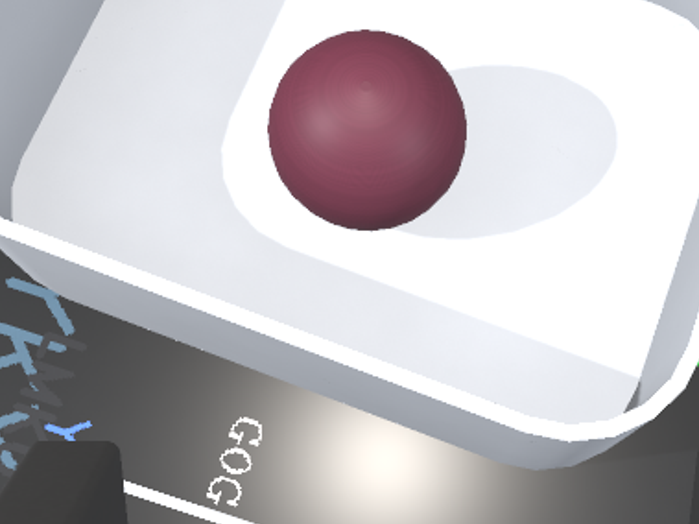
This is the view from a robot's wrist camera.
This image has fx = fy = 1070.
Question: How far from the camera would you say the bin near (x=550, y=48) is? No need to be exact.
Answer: 38 cm

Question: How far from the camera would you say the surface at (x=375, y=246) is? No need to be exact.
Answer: 36 cm

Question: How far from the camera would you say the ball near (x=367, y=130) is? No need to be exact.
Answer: 31 cm

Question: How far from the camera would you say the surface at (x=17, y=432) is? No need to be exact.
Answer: 35 cm

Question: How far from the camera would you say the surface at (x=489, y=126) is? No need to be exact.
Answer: 37 cm

